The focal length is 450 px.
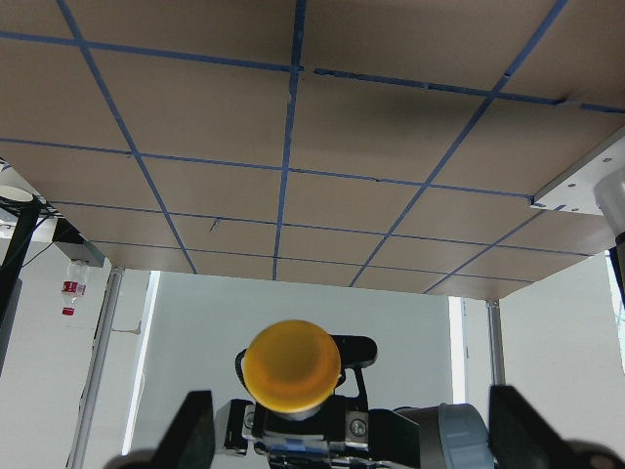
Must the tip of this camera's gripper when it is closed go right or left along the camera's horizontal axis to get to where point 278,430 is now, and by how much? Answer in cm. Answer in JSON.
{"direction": "left", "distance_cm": 3.3}

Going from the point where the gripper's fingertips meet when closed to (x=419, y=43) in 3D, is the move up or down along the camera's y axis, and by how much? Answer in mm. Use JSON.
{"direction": "up", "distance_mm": 257}

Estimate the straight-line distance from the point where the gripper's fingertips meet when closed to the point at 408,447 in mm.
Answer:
130

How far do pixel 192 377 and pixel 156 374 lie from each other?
18.4 centimetres

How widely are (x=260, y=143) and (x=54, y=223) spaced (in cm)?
80.2

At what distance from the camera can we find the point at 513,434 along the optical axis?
0.13 meters

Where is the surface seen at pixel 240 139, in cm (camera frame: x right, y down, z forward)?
(-11.4, -13.6, 66.4)

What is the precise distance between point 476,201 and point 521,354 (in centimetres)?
203.5

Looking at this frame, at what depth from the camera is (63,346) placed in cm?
231.5

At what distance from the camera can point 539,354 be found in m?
2.52

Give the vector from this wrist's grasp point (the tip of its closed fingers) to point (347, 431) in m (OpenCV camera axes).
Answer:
(0.005, 0.050, 0.088)

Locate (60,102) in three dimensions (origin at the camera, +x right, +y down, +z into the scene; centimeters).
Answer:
(-34.5, -17.3, 60.2)

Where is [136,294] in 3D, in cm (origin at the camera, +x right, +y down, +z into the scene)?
(-96.7, 33.5, 240.3)

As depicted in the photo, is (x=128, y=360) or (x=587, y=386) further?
(x=587, y=386)

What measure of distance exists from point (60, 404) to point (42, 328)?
39.3cm

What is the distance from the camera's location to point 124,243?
1.14 m

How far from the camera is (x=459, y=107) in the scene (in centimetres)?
56.8

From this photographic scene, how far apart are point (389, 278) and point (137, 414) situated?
1.65 meters

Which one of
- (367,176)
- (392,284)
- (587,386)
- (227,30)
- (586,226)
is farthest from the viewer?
(587,386)

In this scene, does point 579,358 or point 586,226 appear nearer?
point 586,226

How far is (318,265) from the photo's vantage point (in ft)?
4.04

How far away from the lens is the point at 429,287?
1.39 m

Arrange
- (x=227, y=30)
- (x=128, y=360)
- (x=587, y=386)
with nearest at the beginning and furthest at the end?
(x=227, y=30)
(x=128, y=360)
(x=587, y=386)

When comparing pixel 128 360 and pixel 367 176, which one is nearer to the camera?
pixel 367 176

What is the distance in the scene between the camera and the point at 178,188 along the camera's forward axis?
82.6 cm

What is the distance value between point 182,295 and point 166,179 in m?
1.75

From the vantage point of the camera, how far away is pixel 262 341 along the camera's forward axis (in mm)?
185
